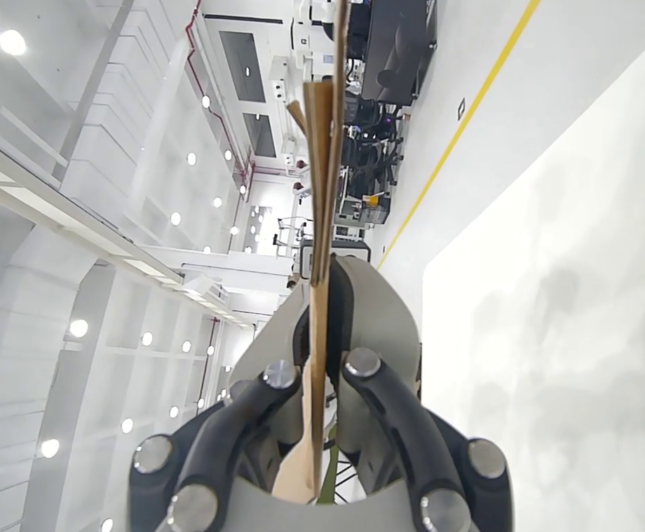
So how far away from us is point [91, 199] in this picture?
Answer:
Around 4.06 m
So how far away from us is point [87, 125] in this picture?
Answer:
Around 4.06 m
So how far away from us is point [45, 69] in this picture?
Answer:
Around 3.63 m
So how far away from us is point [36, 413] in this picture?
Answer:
Around 3.74 m
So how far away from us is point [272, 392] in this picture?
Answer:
Around 0.08 m
